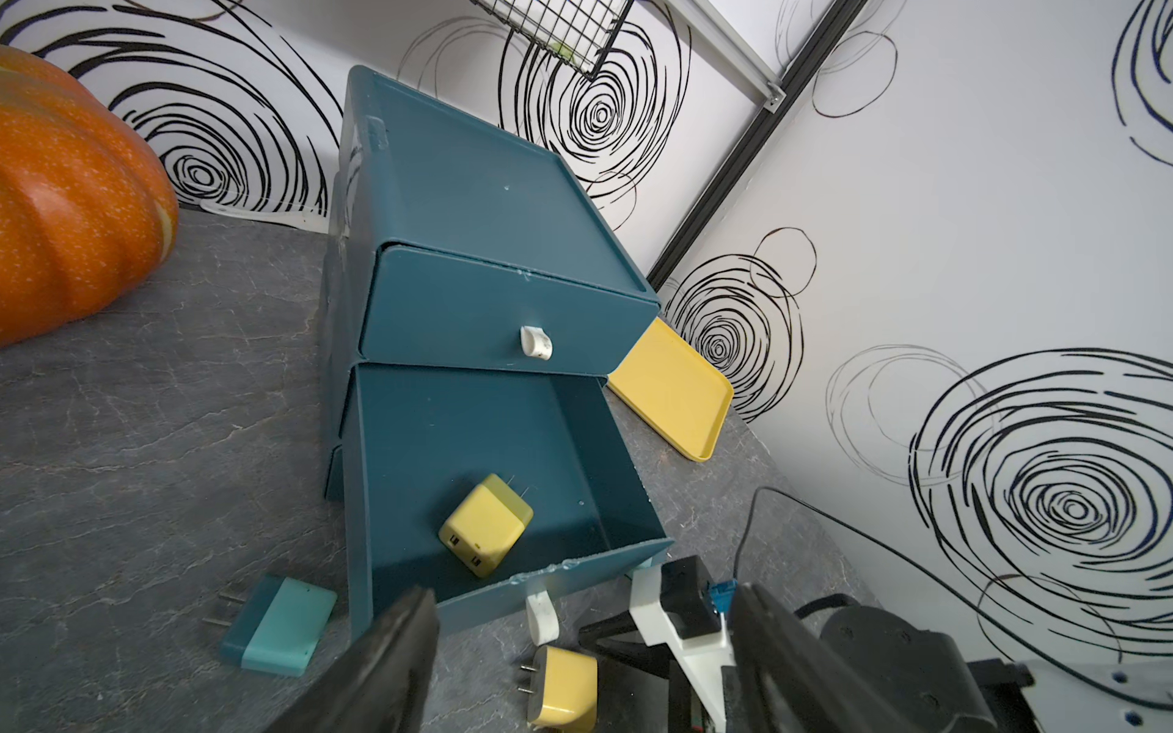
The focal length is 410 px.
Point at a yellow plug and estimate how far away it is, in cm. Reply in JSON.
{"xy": [482, 530], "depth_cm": 25.1}
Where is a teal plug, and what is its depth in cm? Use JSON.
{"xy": [275, 632], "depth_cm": 23.2}
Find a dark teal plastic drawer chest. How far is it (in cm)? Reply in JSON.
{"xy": [474, 248], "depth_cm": 21.7}
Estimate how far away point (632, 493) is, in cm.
30.8
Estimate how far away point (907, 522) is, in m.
0.609
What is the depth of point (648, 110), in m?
0.658
